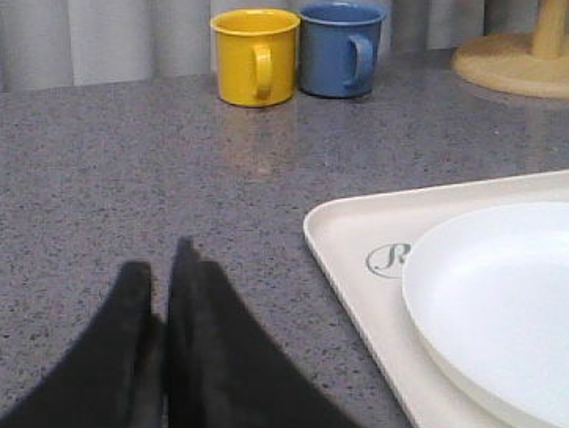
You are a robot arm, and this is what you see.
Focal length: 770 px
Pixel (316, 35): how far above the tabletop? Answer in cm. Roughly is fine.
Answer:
About 6 centimetres
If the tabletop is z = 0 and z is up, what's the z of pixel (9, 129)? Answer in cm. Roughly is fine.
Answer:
About 0 centimetres
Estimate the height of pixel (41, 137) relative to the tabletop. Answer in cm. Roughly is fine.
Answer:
About 0 centimetres
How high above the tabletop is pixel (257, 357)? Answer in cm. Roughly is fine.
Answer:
About 19 centimetres
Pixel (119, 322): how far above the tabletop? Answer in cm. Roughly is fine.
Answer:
About 19 centimetres
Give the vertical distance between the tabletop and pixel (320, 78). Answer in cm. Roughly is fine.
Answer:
About 2 centimetres
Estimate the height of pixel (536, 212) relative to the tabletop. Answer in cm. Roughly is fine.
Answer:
About 2 centimetres
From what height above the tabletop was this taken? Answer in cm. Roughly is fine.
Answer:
About 25 centimetres
